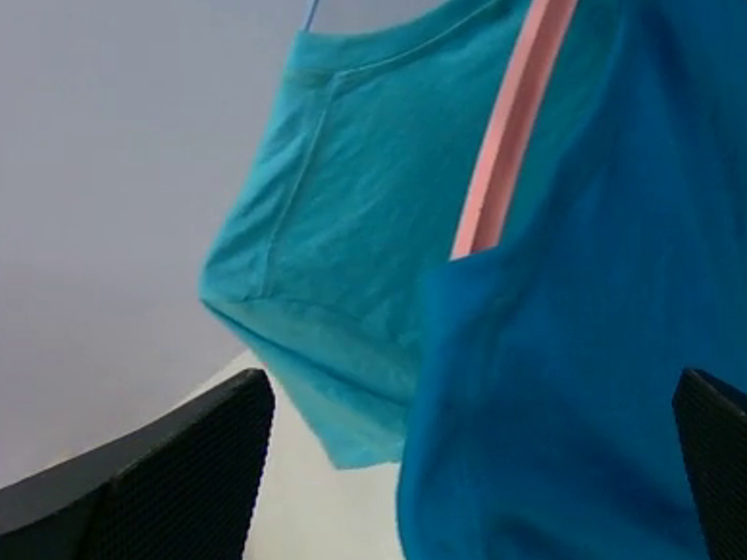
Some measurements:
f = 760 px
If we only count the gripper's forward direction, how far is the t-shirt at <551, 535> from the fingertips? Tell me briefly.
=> Still 2.6 cm.
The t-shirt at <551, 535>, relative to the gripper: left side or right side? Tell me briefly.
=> Looks like right.
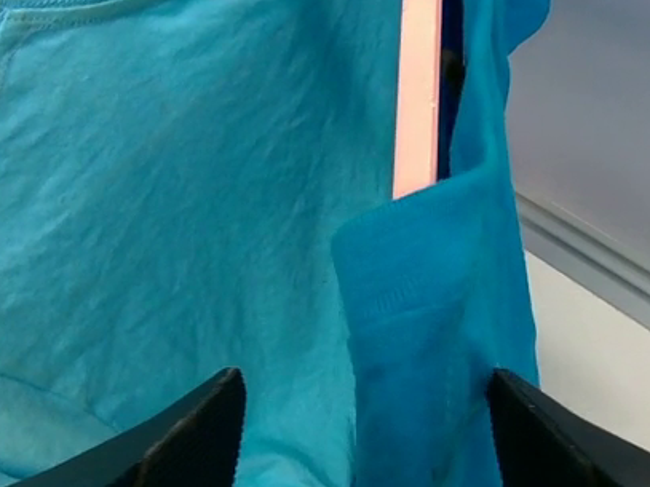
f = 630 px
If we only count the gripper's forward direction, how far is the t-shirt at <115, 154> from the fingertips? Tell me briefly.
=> Still 12.7 cm.
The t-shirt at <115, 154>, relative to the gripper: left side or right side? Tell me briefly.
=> Looks like left.
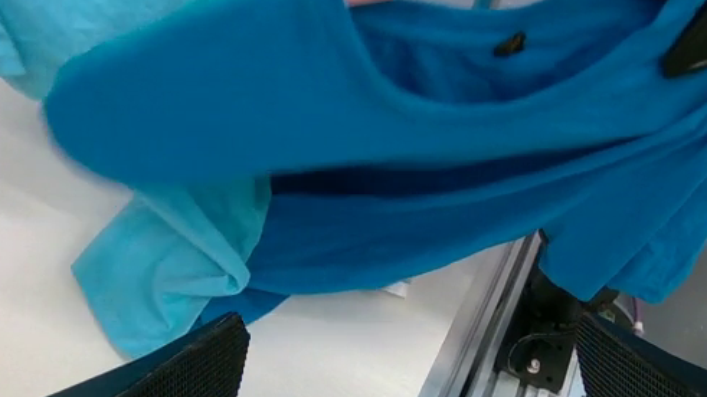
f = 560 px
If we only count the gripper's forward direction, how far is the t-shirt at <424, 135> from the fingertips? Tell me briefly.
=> Still 14.7 cm.
